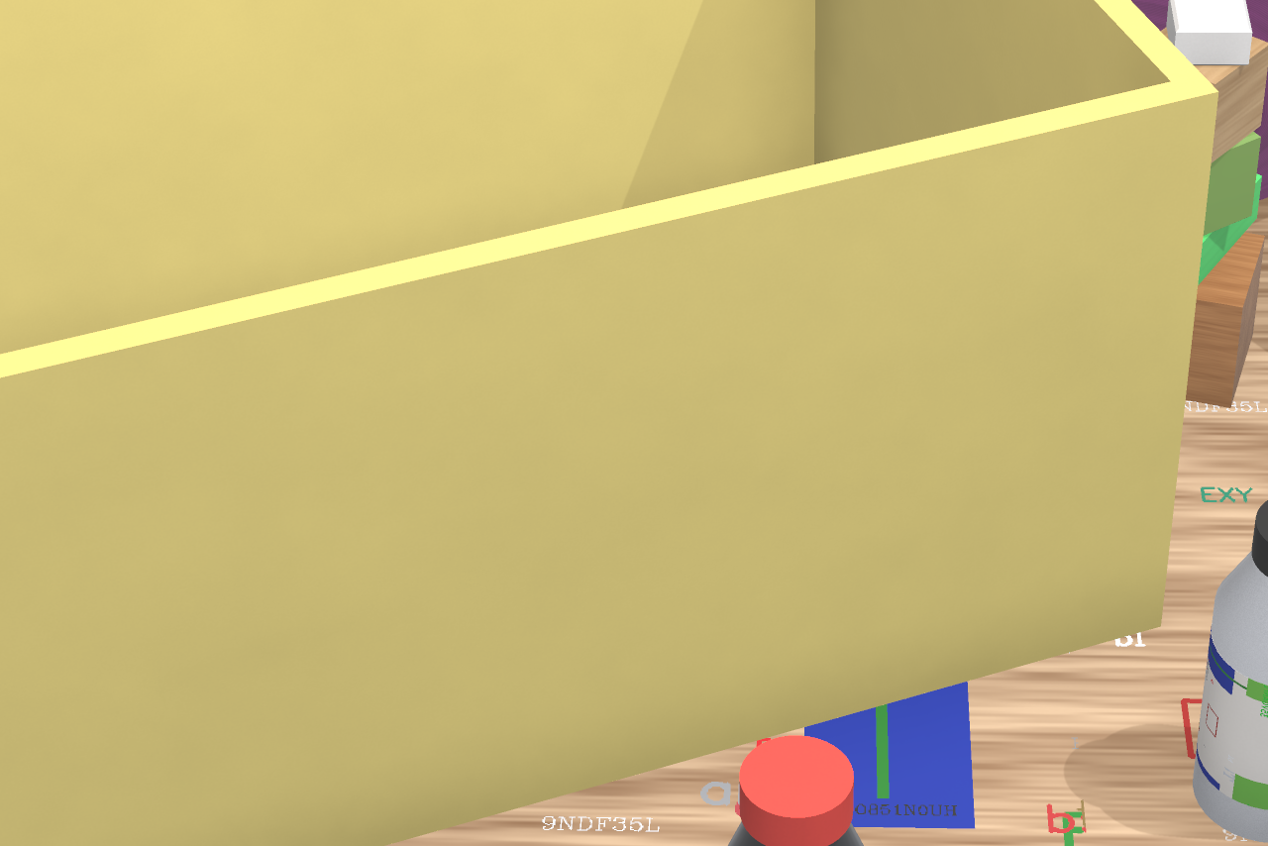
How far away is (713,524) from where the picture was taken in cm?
93.6

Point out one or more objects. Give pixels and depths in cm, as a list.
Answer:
- block [1211, 31]: 104.8 cm

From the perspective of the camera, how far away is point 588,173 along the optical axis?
1204 mm

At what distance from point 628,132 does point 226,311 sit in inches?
15.49

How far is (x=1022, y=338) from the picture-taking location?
0.94 meters

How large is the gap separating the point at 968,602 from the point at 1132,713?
0.225ft

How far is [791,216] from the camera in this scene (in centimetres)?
87.3

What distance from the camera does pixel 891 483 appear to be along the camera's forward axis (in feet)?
3.13

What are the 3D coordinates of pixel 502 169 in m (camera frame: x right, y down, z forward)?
(-0.052, -0.101, 1.188)

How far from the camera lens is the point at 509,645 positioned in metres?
0.94

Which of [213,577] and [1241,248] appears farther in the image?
[1241,248]

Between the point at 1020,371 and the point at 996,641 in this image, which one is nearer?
the point at 1020,371

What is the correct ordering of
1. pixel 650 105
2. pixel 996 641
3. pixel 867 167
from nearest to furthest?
pixel 867 167
pixel 996 641
pixel 650 105

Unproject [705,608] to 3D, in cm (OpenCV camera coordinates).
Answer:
(2.3, 6.0, 95.7)

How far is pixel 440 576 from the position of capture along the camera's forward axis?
910 millimetres

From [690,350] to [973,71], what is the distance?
218 millimetres

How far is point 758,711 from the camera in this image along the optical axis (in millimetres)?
995

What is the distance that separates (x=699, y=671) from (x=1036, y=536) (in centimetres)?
12.1
